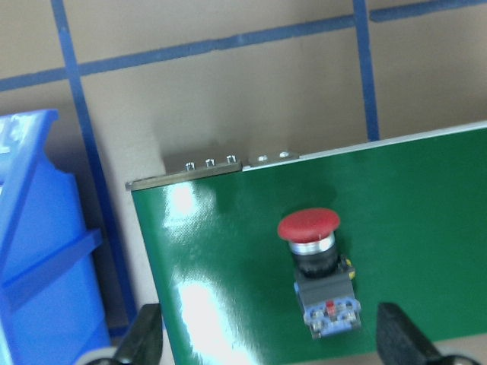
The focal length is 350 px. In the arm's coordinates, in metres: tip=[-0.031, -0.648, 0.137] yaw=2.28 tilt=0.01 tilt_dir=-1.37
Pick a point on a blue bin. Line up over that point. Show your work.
Blue bin: pixel (51, 308)
Where the gripper would land: (265, 252)
Gap right in the image ~ -0.149 m
Gap up in the image ~ -0.033 m
Image right, in the arm's axes = (cos(yaw), sin(yaw)) = (cos(2.28), sin(2.28)) = (-0.651, 0.759)
Image up, in the arm's axes = (-sin(yaw), cos(yaw)) = (-0.759, -0.651)
Move = gap right * image right + gap up * image up = -0.149 * (-0.651, 0.759) + (-0.033) * (-0.759, -0.651) = (0.122, -0.092) m
New position = tip + move = (-0.031, -0.648) + (0.122, -0.092) = (0.091, -0.740) m
Distance to move = sqrt(0.122**2 + (-0.092)**2) = 0.153 m
Lined up before the move (within 0.02 m)? 0.153 >= 0.02, so no
